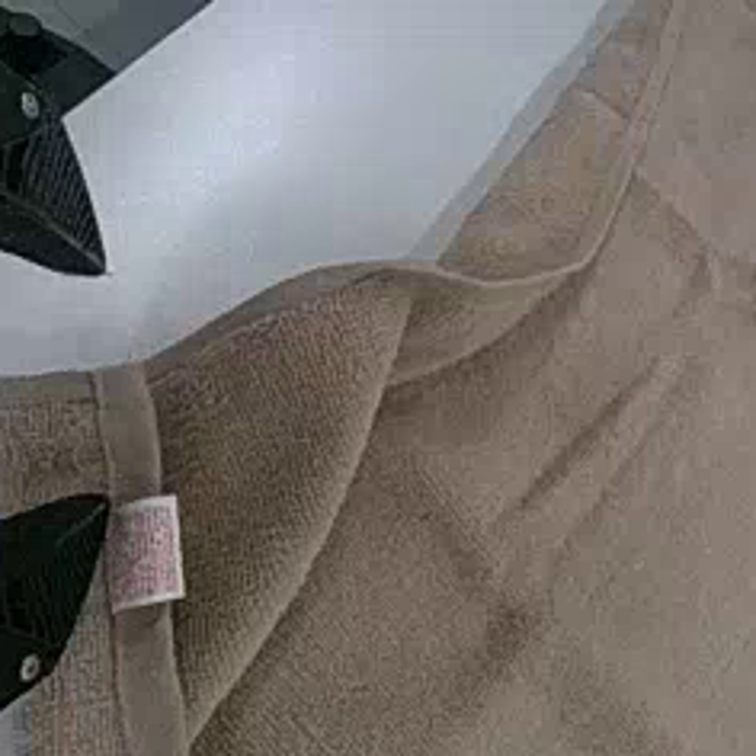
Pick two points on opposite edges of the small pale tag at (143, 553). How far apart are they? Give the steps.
Physical size ~ 2.7 cm
Endpoints: (139, 502), (147, 604)
Size in the image = sqrt((147 - 139)**2 + (604 - 502)**2) = 102 px
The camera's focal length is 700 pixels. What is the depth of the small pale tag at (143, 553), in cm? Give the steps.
Distance from the camera = focal length * physical size / size in the image = 700 * 2.7 / 102 = 18.5 cm
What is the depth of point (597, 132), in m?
0.337
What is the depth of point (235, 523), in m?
0.209
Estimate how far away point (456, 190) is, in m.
0.298
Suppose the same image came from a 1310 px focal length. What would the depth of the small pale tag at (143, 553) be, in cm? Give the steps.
Distance from the camera = focal length * physical size / size in the image = 1310 * 2.7 / 102 = 34.7 cm
